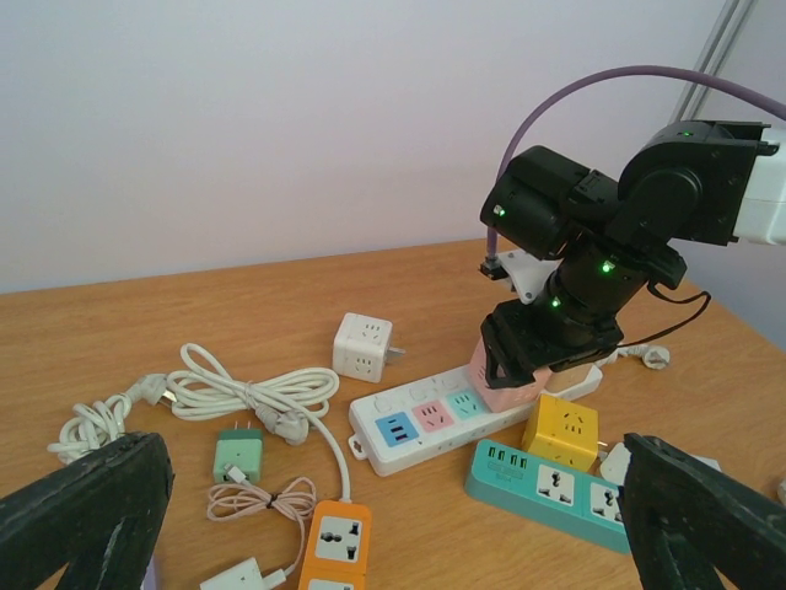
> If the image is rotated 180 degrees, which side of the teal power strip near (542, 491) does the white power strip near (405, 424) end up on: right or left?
Right
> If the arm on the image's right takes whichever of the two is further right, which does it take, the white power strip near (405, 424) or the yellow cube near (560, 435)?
The yellow cube
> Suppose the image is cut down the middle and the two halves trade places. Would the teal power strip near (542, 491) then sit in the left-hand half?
Yes
